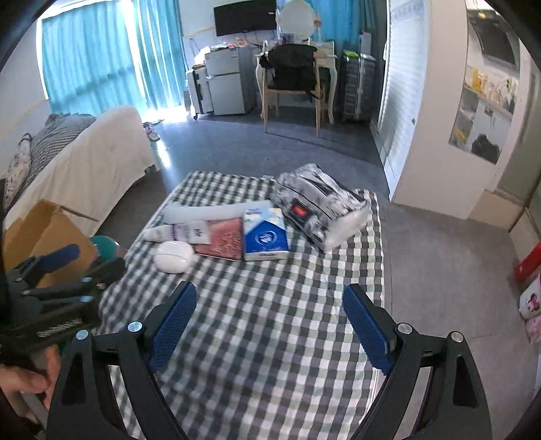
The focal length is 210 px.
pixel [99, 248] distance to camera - 34.4 cm.
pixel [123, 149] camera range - 101.4 cm.
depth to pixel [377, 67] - 123.9 cm.
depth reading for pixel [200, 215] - 26.7 cm.
